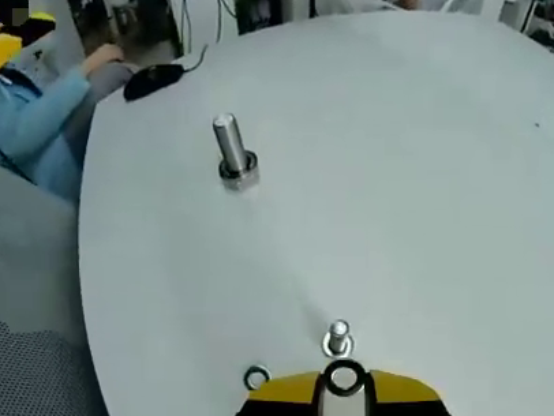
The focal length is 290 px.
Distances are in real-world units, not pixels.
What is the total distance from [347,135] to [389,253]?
0.137 meters

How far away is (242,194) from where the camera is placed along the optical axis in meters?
0.258

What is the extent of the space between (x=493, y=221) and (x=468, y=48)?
46.5 cm

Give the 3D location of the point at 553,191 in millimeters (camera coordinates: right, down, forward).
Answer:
(299, -32, 210)

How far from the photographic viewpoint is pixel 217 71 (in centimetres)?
42.7

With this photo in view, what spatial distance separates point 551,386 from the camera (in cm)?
10.8

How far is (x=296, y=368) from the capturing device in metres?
0.165

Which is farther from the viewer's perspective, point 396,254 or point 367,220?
point 367,220

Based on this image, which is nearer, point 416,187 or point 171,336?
point 171,336

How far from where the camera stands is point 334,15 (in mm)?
556

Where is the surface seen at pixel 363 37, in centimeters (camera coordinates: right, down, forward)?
(14.2, -32.7, 45.7)

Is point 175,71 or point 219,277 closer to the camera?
point 219,277

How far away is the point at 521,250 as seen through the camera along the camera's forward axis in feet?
0.593

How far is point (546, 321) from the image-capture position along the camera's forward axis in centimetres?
14.0

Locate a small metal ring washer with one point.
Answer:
(345,379)

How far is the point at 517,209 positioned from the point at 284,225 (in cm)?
22.2

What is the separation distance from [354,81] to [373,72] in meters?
0.041

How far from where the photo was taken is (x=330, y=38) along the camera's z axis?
460mm
